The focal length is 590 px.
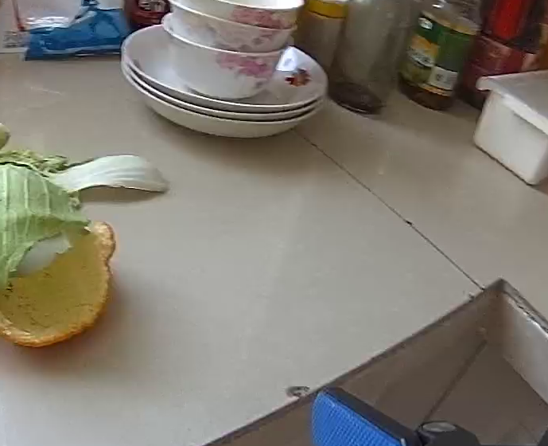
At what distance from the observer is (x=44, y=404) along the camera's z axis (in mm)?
257

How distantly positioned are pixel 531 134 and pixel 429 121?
0.401 ft

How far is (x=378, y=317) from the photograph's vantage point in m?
0.37

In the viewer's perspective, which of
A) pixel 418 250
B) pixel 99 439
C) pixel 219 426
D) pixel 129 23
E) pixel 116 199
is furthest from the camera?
pixel 129 23

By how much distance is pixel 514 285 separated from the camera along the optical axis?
44.1cm

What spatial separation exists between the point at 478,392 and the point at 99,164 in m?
0.41

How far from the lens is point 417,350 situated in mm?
381

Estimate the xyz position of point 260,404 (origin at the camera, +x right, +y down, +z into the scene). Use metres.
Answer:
(-0.005, 0.092, 0.295)

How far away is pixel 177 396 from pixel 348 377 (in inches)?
4.01

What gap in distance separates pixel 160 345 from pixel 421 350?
18.2 centimetres

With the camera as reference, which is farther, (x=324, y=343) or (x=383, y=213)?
(x=383, y=213)

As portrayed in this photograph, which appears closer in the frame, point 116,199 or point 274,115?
point 116,199

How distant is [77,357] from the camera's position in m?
0.28

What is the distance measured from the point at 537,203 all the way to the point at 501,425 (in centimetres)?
21.7

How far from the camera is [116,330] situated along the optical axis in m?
0.31

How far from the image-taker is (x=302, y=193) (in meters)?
0.46

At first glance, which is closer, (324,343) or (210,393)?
(210,393)

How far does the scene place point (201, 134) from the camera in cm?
49.1

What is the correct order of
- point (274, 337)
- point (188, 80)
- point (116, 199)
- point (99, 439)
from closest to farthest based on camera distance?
1. point (99, 439)
2. point (274, 337)
3. point (116, 199)
4. point (188, 80)

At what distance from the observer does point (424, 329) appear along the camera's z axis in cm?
37.5

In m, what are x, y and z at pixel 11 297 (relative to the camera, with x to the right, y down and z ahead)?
(-0.128, 0.037, 0.269)

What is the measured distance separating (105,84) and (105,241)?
10.43 inches

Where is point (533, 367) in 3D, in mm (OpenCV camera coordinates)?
(211, 108, 430)
